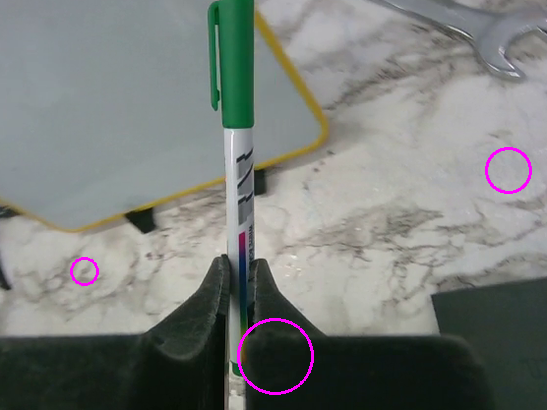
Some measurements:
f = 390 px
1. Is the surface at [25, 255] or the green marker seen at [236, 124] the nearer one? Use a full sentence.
For the surface at [25, 255] versus the green marker seen at [236, 124], closer to the camera is the green marker seen at [236, 124].
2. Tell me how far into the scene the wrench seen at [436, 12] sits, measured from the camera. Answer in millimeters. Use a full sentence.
In camera coordinates, the wrench seen at [436, 12] has a depth of 299 millimetres.
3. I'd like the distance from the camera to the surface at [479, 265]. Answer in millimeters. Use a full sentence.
The distance from the camera to the surface at [479, 265] is 267 millimetres.
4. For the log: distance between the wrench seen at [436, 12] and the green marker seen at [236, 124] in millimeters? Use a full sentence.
As the crow flies, the wrench seen at [436, 12] to the green marker seen at [236, 124] is 252 millimetres.
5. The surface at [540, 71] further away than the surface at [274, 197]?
No
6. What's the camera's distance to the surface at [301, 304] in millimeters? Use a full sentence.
From the lens, the surface at [301, 304] is about 324 millimetres away.
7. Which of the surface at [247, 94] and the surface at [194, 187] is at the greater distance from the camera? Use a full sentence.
Of the pair the surface at [247, 94] and the surface at [194, 187], the one farther out is the surface at [194, 187].
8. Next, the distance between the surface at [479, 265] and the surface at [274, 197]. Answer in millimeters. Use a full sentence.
The surface at [274, 197] lies at a distance from the surface at [479, 265] of about 170 millimetres.
